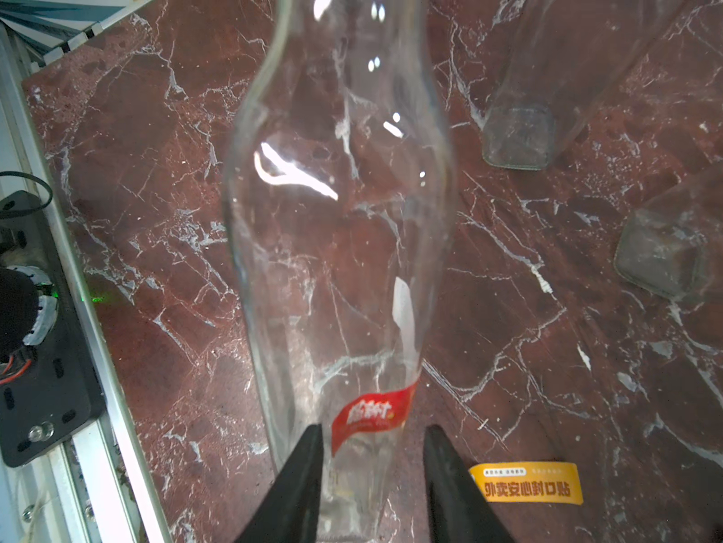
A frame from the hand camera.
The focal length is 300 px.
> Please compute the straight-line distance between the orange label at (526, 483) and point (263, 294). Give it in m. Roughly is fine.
0.21
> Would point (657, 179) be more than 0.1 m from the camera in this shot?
Yes.
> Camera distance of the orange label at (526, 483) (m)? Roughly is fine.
0.19
